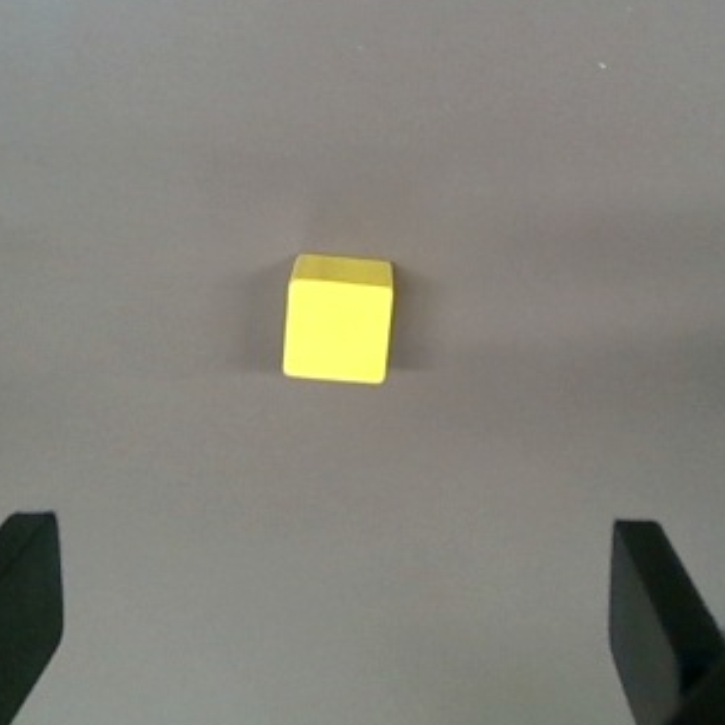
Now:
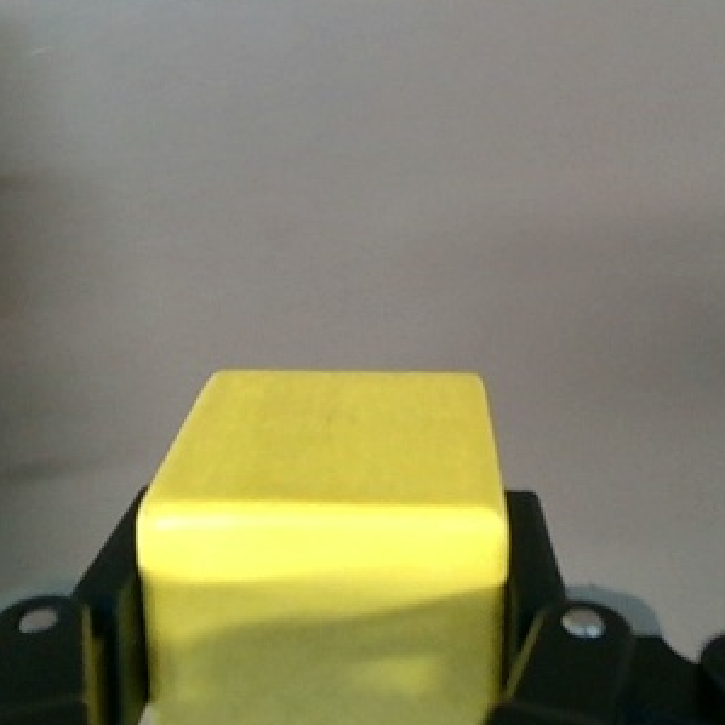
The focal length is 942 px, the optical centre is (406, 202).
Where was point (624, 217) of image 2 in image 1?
[227, 230]
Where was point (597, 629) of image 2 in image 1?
on the gripper
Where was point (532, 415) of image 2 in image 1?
[128, 424]
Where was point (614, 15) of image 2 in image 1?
[224, 24]
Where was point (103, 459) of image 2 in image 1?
out of view
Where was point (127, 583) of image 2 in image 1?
on the gripper
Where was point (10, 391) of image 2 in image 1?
out of view
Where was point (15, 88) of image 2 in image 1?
out of view
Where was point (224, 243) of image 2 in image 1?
out of view
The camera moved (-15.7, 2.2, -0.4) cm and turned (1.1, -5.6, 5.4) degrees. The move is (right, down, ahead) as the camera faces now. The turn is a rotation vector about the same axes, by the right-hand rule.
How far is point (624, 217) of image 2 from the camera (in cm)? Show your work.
In image 1: (227, 230)
Lens distortion: small
Corrected for the turn = (227, 230) rotated by (-1.1, 5.6, -5.4) degrees = (325, 260)
Shift in x = 325 - 624 = -299 px
Pixels from centre = 325 - 406 = -81 px
Depth = (focal length * move right - pixels from centre * move ahead) / shift = (942 * (-15.7) - (-81) * (-0.4)) / (-299) = (-14789.4 - 32.4) / (-299) = -14821.8 / (-299) = 49.6 cm
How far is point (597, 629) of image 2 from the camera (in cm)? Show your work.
In image 1: it moves with the camera, so can't triangulate
Depth by eye ≈ 11.3 cm
